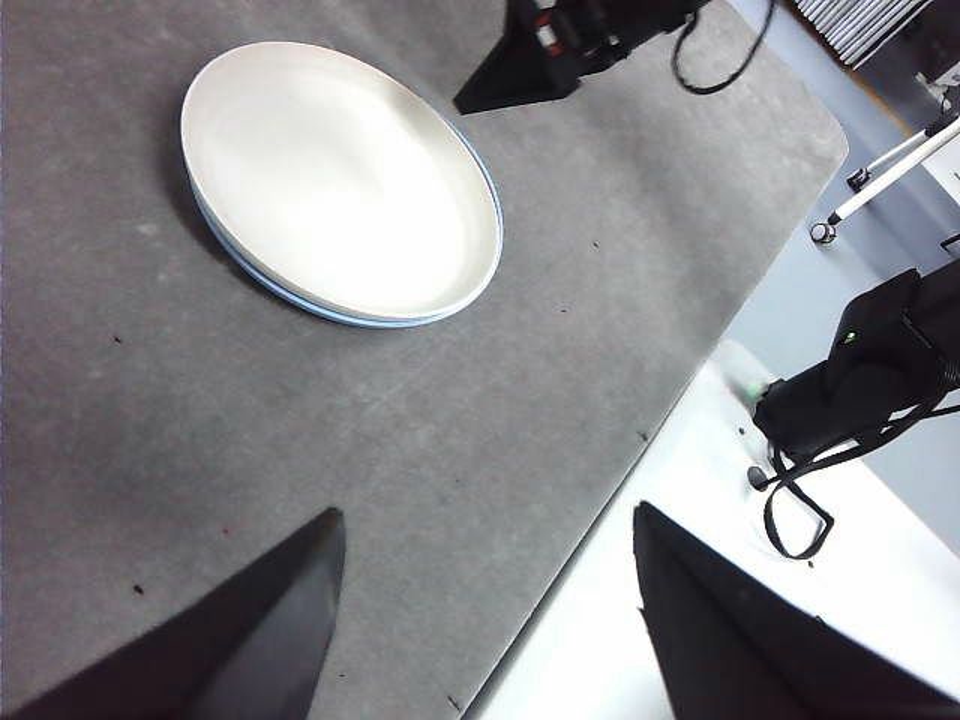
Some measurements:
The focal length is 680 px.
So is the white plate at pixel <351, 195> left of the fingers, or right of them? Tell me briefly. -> To line up with the white plate at pixel <351, 195>, the gripper must shift left.
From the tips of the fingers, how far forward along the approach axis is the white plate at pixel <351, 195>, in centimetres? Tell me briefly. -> The approach-axis offset between the TCP and the white plate at pixel <351, 195> is 35.1 centimetres.
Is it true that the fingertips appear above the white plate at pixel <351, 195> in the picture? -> No.
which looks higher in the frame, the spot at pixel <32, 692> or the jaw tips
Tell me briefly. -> The jaw tips are higher in the frame.
